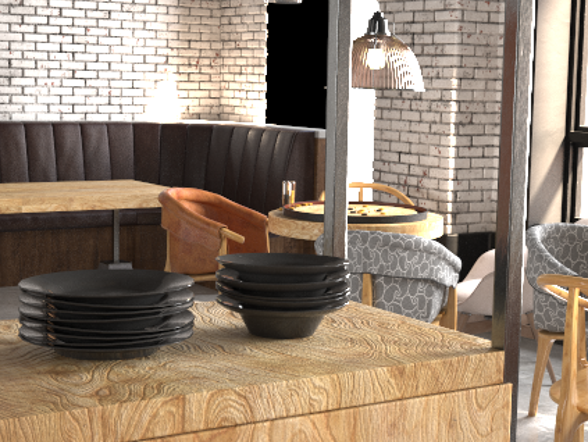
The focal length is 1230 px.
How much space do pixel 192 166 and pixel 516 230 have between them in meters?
7.58

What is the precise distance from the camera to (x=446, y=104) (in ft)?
24.6

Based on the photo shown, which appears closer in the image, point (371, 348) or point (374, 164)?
point (371, 348)

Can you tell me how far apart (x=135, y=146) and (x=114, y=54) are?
89 cm

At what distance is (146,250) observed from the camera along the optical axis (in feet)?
30.6

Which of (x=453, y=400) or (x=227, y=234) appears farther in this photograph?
(x=227, y=234)

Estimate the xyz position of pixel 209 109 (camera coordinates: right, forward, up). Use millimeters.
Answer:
(-724, 10620, 959)

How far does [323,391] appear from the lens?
2044mm

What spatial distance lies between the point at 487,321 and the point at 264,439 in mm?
4584

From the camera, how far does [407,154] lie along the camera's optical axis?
7.85 metres

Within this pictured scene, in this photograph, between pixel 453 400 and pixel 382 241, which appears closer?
pixel 453 400

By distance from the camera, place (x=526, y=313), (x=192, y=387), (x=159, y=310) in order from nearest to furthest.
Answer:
(x=192, y=387), (x=159, y=310), (x=526, y=313)

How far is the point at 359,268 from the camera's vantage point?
5.09 metres

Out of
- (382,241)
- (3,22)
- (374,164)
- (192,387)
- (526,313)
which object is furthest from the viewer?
(3,22)

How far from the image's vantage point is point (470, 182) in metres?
7.60

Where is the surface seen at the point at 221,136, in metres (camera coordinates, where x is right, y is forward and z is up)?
(-0.56, 9.63, 0.65)

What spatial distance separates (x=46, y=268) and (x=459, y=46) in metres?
3.47

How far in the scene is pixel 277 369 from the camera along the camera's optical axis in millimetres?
2087

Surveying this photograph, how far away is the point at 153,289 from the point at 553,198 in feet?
18.0

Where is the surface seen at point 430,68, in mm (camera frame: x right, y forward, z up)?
(846, 7614, 944)

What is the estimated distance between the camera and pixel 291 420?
2.01 m

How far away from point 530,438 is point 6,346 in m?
3.51

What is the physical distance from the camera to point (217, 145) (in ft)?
31.6
